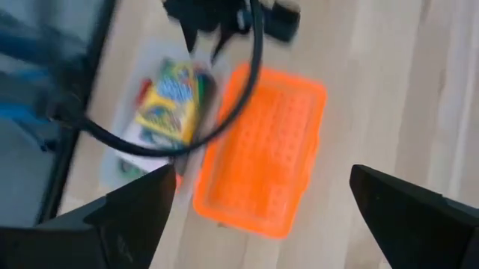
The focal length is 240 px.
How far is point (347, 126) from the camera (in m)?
0.371
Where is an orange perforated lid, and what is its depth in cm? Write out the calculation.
Location: (255, 175)
Endpoints: (240, 228), (283, 73)
Size in pixels = √((283 − 240)² + (228 − 73)²) = 161 px
Real size ≈ 23.9 cm
Distance from the camera = focal length × real size ÷ size in pixels = 240 × 23.9 ÷ 161 = 35.6 cm
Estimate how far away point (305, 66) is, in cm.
38.3
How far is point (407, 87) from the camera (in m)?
0.377
